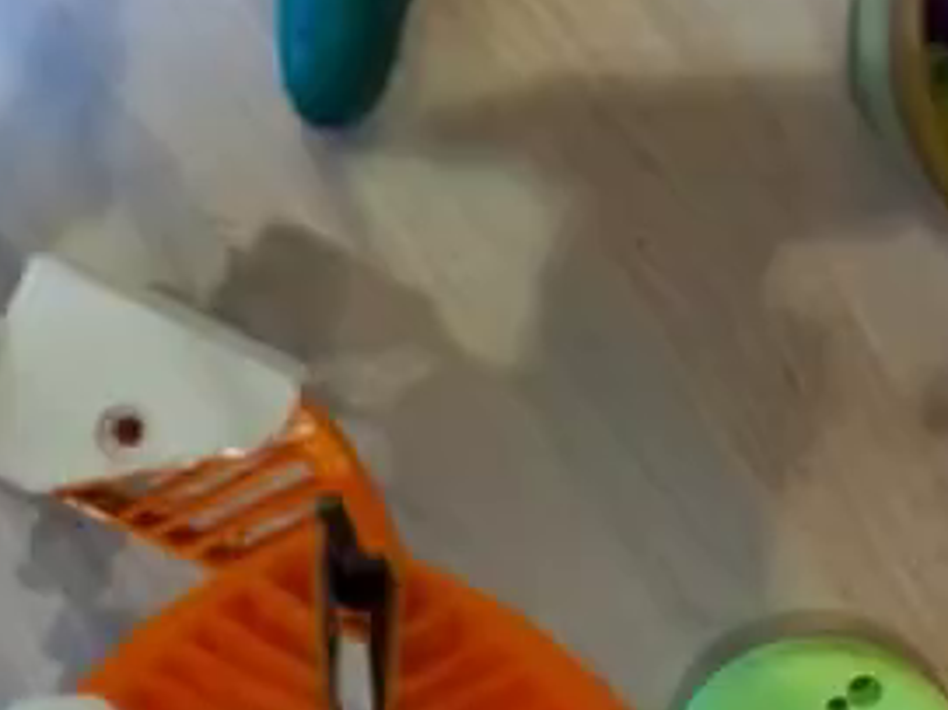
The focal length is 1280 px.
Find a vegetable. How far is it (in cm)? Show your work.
Pixel: (348, 1)
Endpoints: (273, 14), (405, 25)
Span in pixels = √((405 - 273)² + (25 - 14)²) = 132 px
Real span ≈ 3.6 cm
Depth = focal length · real span / span in pixels = 1280 · 3.6 / 132 = 34.9 cm
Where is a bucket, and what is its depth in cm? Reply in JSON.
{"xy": [928, 159], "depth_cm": 26.4}
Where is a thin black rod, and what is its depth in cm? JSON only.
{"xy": [362, 582], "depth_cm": 18.1}
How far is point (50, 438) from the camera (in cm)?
22.7
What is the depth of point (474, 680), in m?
0.17
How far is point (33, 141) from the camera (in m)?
0.39
